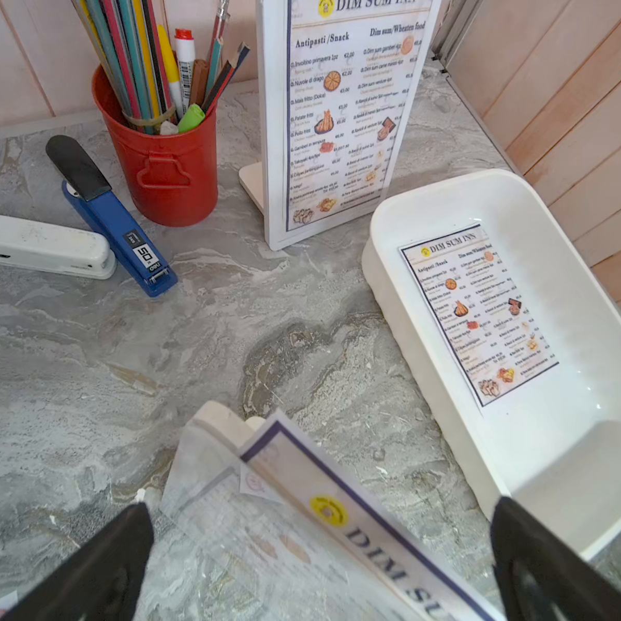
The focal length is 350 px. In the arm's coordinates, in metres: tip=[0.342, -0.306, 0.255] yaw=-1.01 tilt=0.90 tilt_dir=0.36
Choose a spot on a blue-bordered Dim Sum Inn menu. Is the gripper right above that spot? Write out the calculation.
Blue-bordered Dim Sum Inn menu: pixel (347, 525)
Spot straight below the gripper: (305, 508)
Gap right in the image ≈ 0.013 m
Gap up in the image ≈ -0.004 m
Image right, in the arm's axes = (cos(yaw), sin(yaw)) = (cos(-1.01), sin(-1.01)) = (0.532, -0.847)
Image up, in the arm's axes = (-sin(yaw), cos(yaw)) = (0.847, 0.532)
Move = gap right × image right + gap up × image up = 0.013 × (0.532, -0.847) + (-0.004) × (0.847, 0.532) = (0.004, -0.013) m
Goal = tip + move = (0.342, -0.306) + (0.004, -0.013) = (0.346, -0.319) m
Length of the move = √(0.004² + (-0.013)²) = 0.014 m
Lined up (within 0.02 m)? 0.014 < 0.02, so yes
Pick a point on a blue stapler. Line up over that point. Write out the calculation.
Blue stapler: pixel (117, 219)
Spot straight below the gripper: (305, 508)
Gap right in the image ≈ -0.139 m
Gap up in the image ≈ 0.206 m
Image right, in the arm's axes = (cos(yaw), sin(yaw)) = (cos(-1.01), sin(-1.01)) = (0.532, -0.847)
Image up, in the arm's axes = (-sin(yaw), cos(yaw)) = (0.847, 0.532)
Move = gap right × image right + gap up × image up = -0.139 × (0.532, -0.847) + 0.206 × (0.847, 0.532) = (0.101, 0.227) m
Goal = tip + move = (0.342, -0.306) + (0.101, 0.227) = (0.443, -0.079) m
Length of the move = √(0.101² + 0.227²) = 0.248 m
Lined up already (within 0.02 m)? 0.248 ≥ 0.02, so no
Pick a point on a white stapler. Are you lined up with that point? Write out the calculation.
White stapler: pixel (41, 245)
Spot straight below the gripper: (305, 508)
Gap right in the image ≈ -0.193 m
Gap up in the image ≈ 0.178 m
Image right, in the arm's axes = (cos(yaw), sin(yaw)) = (cos(-1.01), sin(-1.01)) = (0.532, -0.847)
Image up, in the arm's axes = (-sin(yaw), cos(yaw)) = (0.847, 0.532)
Move = gap right × image right + gap up × image up = -0.193 × (0.532, -0.847) + 0.178 × (0.847, 0.532) = (0.048, 0.258) m
Goal = tip + move = (0.342, -0.306) + (0.048, 0.258) = (0.390, -0.048) m
Length of the move = √(0.048² + 0.258²) = 0.262 m
Lined up (within 0.02 m)? 0.262 ≥ 0.02, so no
